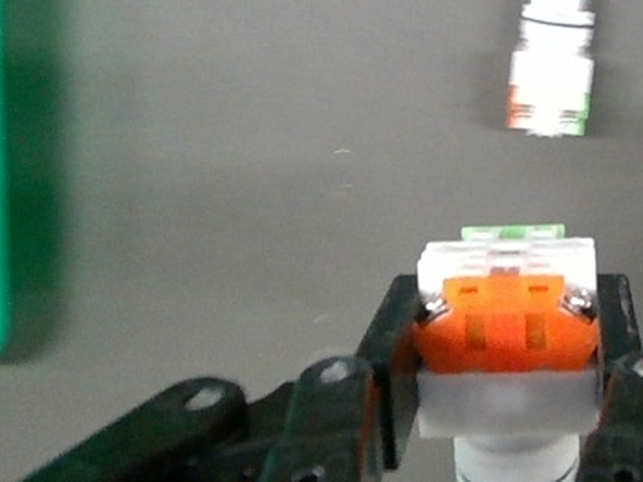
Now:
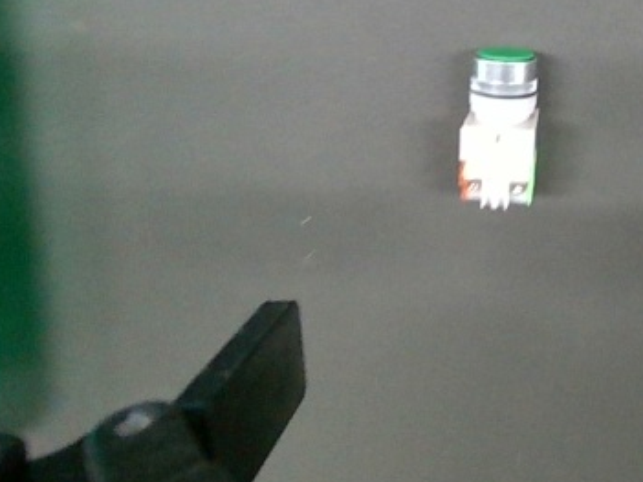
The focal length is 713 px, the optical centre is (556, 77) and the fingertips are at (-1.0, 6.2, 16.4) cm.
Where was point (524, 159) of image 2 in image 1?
[577, 86]
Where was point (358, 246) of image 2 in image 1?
[399, 178]
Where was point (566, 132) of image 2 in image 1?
[618, 70]
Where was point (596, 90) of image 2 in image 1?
out of view
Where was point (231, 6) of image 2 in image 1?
out of view
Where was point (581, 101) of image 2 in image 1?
[634, 40]
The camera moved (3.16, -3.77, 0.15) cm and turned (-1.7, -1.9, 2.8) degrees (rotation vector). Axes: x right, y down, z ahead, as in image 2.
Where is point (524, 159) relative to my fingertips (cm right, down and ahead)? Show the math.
In image 1: (577, 86)
Lens distortion: small
With the camera's turn undone = (577, 86) rotated by (1.7, 1.9, -2.8) degrees = (601, 63)
Shift in y = 63 - 159 = -96 px
Pixels from centre = 63 - 77 = -14 px
Depth = (focal length * move down - pixels from centre * move ahead) / shift = (713 * (-3.77) - (-14) * 0.15) / (-96) = (-2688.01 - (-2.1)) / (-96) = -2685.91 / (-96) = 28.0 cm
Right of the camera = (x - centre x) * depth / focal length = (524 - 556) * 28.0 / 713 = -1.3 cm
Down from the camera = (y - centre y) * depth / focal length = (159 - 77) * 28.0 / 713 = 3.2 cm
Offset = (right, down, depth) - fingertips = (-1.3, 3.2, 28.0) - (-1.0, 6.2, 16.4) = (-0.3, -3.0, 11.6) cm
Would the fingertips close on that exact spot? no
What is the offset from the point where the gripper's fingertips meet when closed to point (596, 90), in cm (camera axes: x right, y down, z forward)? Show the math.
In image 1: out of view, so can't triangulate
Estimated depth: about 31.7 cm
Right of the camera = (x - centre x) * depth / focal length = (596 - 556) * 31.7 / 713 = 1.8 cm
Down from the camera = (y - centre y) * depth / focal length = (90 - 77) * 31.7 / 713 = 0.6 cm
Offset = (right, down, depth) - fingertips = (1.8, 0.6, 31.7) - (-1.0, 6.2, 16.4) = (2.8, -5.6, 15.3) cm
Would the fingertips close on that exact spot? no
